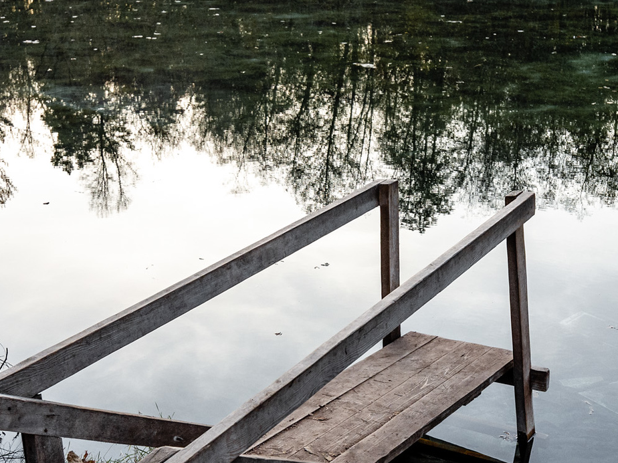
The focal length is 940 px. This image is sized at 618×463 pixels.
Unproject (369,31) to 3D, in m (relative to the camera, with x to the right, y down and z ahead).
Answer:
(1.00, -3.30, 15.57)

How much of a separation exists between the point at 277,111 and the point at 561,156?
3.63 meters

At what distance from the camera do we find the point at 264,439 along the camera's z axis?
4.56 m

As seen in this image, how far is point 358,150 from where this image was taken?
10.5 m

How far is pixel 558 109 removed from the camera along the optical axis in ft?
37.7

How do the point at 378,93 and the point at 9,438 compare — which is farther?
the point at 378,93

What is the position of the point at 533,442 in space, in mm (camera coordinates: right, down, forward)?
(1335, 1258, 5483)

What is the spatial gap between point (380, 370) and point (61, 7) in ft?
46.2

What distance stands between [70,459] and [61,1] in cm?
1468

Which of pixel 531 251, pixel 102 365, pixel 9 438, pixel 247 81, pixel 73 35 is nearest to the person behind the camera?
pixel 9 438

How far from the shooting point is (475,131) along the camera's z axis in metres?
10.8

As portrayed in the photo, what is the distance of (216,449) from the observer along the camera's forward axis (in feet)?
9.71

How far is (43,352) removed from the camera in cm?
347

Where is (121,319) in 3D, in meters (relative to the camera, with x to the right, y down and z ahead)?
(-0.73, 0.34, 3.68)

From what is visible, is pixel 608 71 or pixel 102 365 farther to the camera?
pixel 608 71

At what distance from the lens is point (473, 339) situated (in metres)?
6.50

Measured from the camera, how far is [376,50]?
564 inches

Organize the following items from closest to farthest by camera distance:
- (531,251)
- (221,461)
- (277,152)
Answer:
1. (221,461)
2. (531,251)
3. (277,152)

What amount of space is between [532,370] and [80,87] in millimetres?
8788

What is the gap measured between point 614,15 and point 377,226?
998 cm

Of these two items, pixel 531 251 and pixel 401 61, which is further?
pixel 401 61

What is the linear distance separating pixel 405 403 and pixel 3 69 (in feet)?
33.5

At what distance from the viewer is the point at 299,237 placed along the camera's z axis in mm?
4710
